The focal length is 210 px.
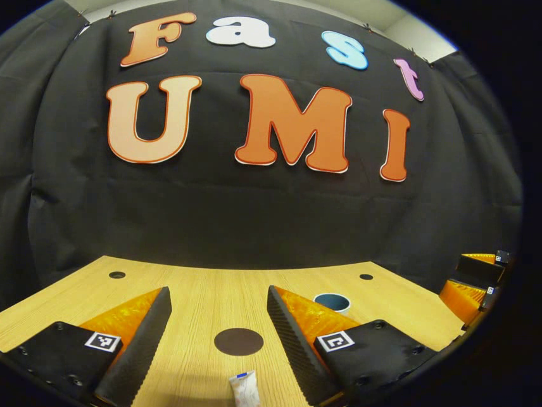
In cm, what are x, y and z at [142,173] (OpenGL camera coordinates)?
(-35.5, 9.9, -47.8)

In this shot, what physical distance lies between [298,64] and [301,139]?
297 millimetres

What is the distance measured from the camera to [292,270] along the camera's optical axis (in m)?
0.580

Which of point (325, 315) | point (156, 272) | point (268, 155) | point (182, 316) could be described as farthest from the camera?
point (268, 155)

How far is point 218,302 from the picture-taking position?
14.08 inches

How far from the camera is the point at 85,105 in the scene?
36.2 centimetres

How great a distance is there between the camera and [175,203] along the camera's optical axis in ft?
1.728

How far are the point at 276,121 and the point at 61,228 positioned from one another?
2.657ft

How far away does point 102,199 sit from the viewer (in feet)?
1.491

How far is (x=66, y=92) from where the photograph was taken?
12.08 inches

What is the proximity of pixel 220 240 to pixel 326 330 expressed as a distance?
54.2 cm

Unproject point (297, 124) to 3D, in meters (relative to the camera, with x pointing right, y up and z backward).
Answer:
(0.090, 0.261, -0.562)

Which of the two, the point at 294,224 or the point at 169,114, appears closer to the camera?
the point at 169,114

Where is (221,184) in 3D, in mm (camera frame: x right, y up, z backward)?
(-136, 60, -551)

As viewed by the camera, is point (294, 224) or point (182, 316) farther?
point (294, 224)

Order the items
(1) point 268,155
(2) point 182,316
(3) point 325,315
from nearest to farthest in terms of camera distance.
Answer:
(3) point 325,315 < (2) point 182,316 < (1) point 268,155

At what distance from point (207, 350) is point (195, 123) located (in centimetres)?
58.0

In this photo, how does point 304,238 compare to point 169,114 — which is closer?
point 169,114

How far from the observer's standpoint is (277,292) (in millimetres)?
129

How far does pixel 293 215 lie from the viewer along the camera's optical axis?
2.078 feet

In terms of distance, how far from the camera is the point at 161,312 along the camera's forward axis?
0.311ft

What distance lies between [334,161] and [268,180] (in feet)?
0.757

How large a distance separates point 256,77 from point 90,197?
0.664 metres
